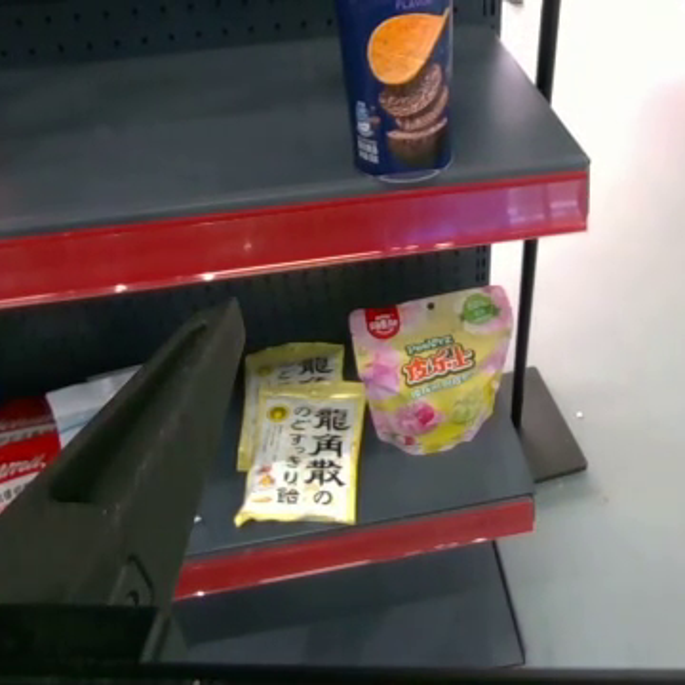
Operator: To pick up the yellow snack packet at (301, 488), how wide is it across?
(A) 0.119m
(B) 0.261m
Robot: A
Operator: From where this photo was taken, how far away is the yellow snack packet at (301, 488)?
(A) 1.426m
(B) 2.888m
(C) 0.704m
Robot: C
